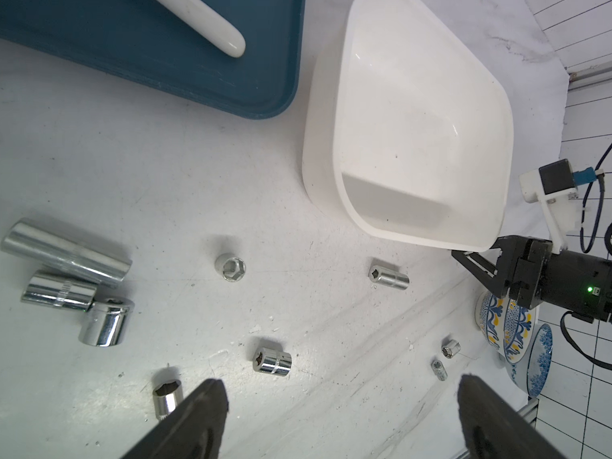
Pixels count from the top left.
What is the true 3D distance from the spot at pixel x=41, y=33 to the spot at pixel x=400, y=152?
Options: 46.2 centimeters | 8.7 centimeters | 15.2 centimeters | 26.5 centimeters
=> 26.5 centimeters
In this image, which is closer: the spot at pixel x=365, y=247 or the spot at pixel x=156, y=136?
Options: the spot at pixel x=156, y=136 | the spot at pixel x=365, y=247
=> the spot at pixel x=156, y=136
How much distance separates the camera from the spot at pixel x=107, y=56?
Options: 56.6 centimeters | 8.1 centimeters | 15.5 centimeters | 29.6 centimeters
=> 15.5 centimeters
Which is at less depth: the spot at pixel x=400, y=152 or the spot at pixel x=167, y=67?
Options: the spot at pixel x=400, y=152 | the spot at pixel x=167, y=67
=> the spot at pixel x=167, y=67
